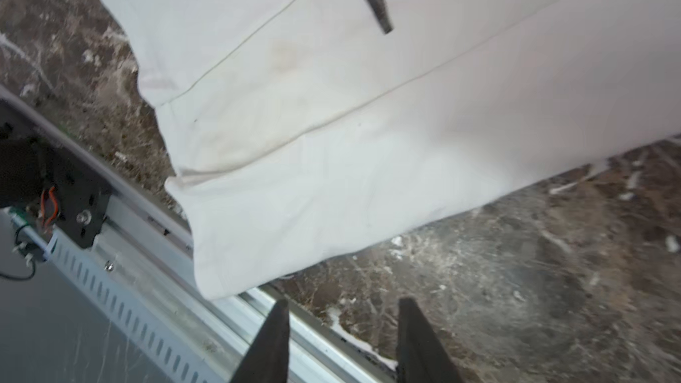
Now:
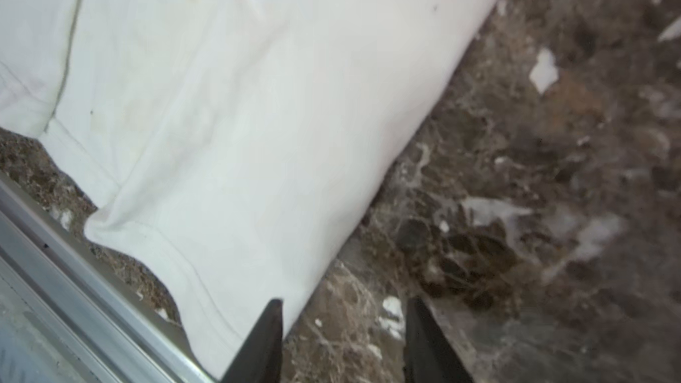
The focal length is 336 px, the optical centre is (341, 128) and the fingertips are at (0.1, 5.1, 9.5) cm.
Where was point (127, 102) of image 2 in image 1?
[216, 131]
